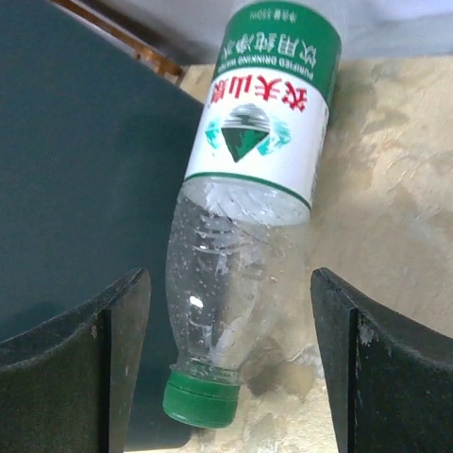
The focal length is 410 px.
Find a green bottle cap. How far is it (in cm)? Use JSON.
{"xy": [200, 401], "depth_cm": 16.3}
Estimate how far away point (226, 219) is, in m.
0.169
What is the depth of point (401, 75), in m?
0.183
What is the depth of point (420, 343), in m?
0.079
